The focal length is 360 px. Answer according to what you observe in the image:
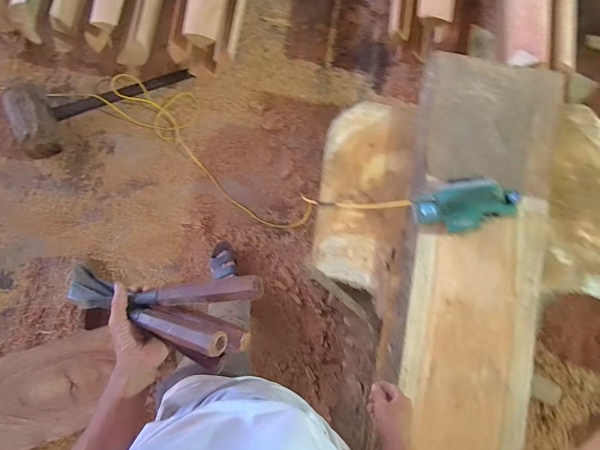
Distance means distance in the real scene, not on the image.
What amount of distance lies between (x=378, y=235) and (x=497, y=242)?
1.053ft

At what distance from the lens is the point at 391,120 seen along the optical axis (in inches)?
49.00

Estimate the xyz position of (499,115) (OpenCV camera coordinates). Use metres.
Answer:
(0.601, -0.326, 1.177)

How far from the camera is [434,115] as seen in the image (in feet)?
3.888

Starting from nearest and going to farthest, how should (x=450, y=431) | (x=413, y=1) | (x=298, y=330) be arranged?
(x=450, y=431) → (x=298, y=330) → (x=413, y=1)

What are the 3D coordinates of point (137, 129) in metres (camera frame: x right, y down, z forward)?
(-0.691, -0.400, 1.488)

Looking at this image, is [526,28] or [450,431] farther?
[526,28]

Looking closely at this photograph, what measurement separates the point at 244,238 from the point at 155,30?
33.96 inches

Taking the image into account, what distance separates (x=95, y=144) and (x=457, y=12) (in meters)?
1.488

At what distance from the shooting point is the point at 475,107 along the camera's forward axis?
1194mm

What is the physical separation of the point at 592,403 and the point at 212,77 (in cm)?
189.9

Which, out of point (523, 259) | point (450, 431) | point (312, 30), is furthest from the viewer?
point (312, 30)

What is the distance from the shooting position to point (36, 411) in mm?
884

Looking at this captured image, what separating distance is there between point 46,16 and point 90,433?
1573 millimetres

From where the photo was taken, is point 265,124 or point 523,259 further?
point 265,124

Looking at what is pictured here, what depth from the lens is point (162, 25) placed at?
1.382m

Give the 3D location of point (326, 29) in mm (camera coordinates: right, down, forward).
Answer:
(108, -865, 1684)

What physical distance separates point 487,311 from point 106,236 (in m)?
1.358

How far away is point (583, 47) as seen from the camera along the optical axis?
1836 millimetres

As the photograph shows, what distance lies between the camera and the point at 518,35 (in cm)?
139.3

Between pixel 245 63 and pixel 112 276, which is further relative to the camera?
pixel 245 63

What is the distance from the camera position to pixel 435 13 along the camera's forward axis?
4.471 ft

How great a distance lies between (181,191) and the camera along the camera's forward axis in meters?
1.458
